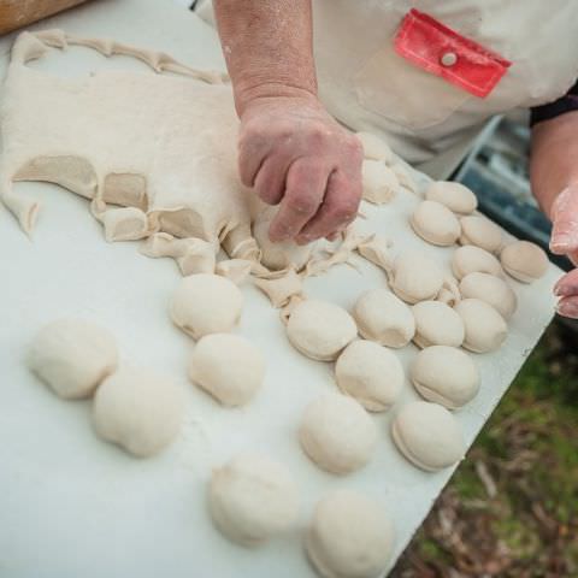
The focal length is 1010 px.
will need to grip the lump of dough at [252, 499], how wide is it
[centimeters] ~6.4 cm
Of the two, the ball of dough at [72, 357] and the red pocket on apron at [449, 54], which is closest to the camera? The ball of dough
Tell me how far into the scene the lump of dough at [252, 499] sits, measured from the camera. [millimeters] ~711 mm
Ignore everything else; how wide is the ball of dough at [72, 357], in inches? ~2.6 in
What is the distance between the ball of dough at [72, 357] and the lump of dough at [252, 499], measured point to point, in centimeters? ~16.5 cm
